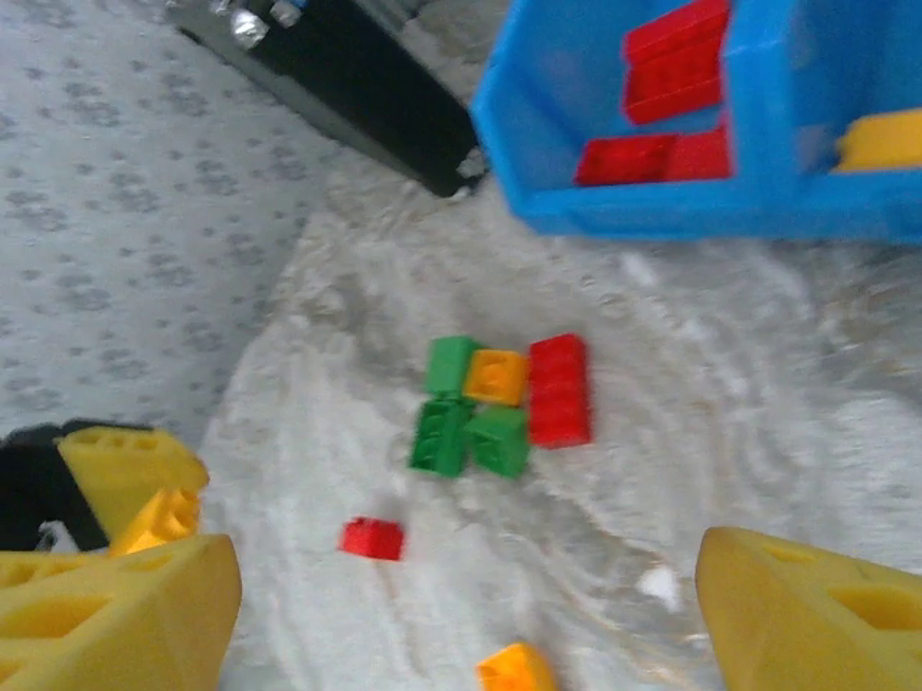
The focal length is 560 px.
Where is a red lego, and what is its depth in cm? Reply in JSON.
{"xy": [558, 367], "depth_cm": 33.2}
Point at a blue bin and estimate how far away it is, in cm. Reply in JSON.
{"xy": [811, 65], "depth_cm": 22.6}
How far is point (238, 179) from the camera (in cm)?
64.7
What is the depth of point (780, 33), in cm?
20.4
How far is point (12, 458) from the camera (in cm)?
24.2
